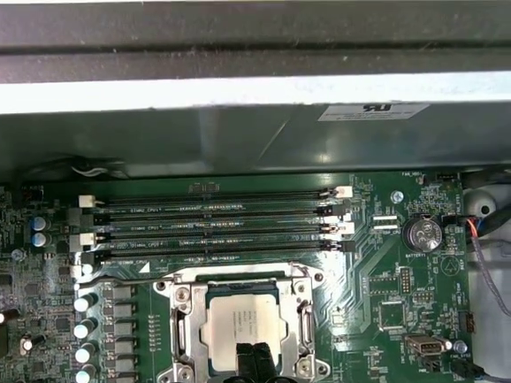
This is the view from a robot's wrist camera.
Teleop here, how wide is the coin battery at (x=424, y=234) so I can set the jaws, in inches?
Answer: The coin battery at (x=424, y=234): about 0.9 inches.
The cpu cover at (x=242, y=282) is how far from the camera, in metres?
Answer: Depth: 0.206 metres.
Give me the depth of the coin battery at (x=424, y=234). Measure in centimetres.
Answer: Its depth is about 21.0 centimetres.
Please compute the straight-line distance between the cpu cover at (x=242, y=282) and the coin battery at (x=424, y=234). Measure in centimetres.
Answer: Around 11.4 centimetres, point to point.
